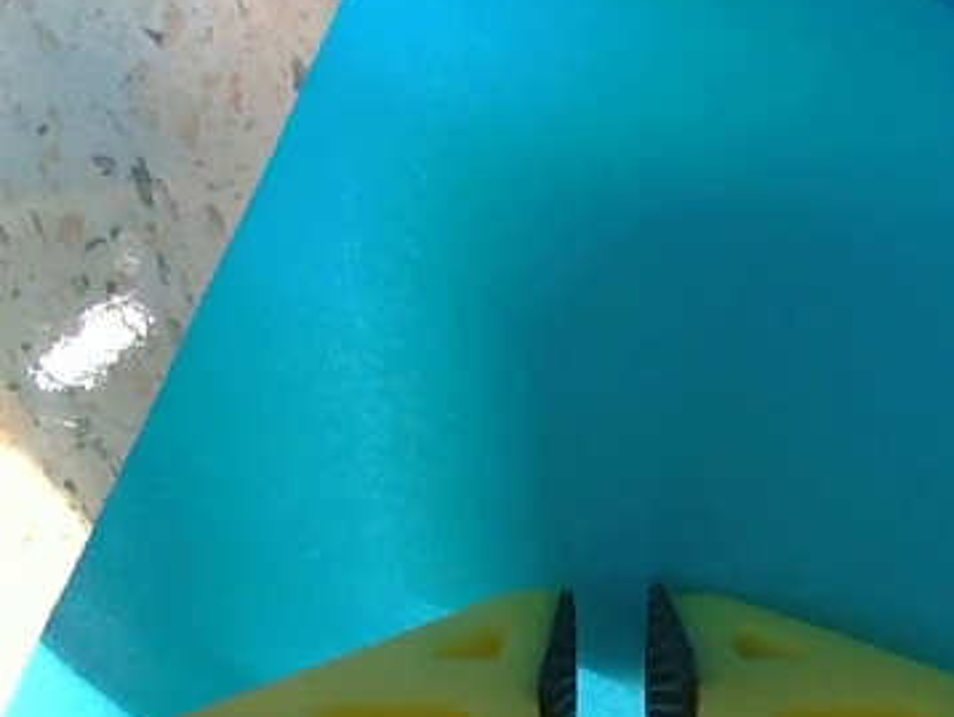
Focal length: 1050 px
the blue paper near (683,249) distance from fingertips (centimetres) = 4
